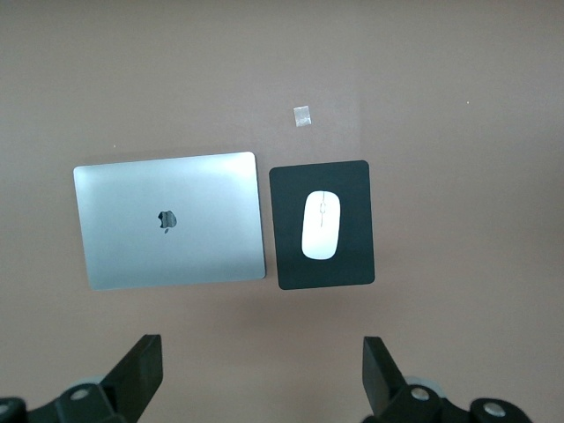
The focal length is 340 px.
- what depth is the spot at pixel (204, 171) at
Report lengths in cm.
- ~55.3 centimetres.
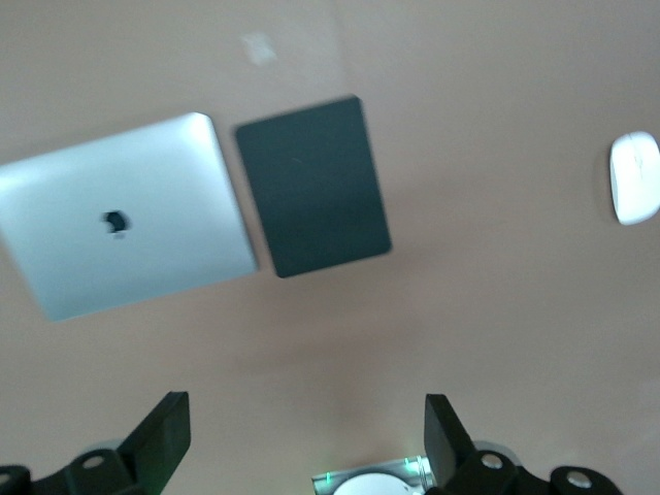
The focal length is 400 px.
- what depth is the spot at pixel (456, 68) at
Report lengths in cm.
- ~47.5 centimetres.
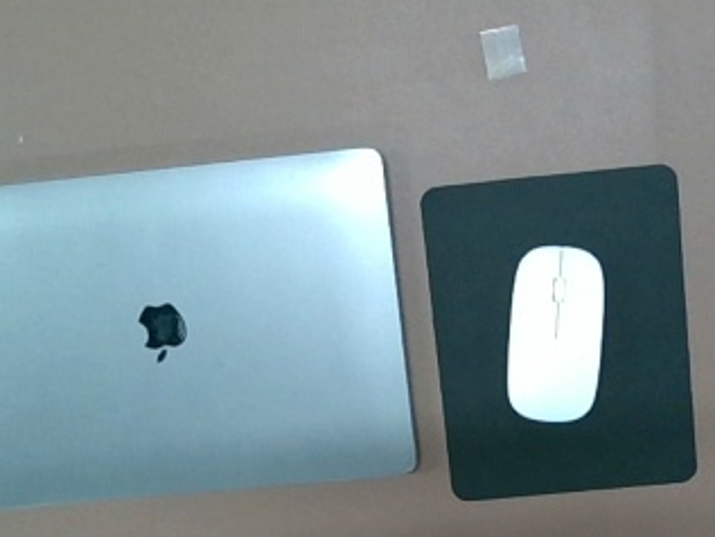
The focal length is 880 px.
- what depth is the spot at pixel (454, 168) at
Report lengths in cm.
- ~56.0 centimetres.
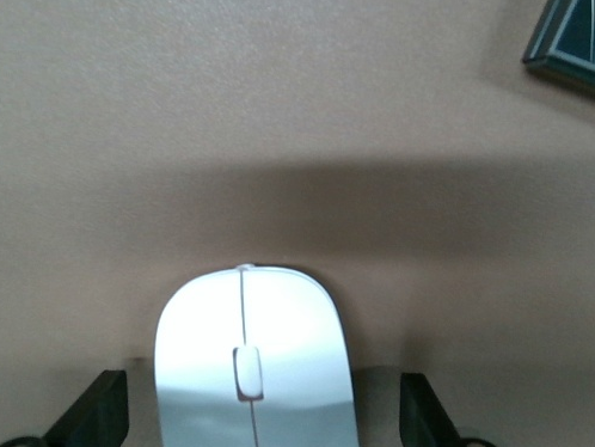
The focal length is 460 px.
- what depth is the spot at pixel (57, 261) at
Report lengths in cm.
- ~14.8 centimetres.
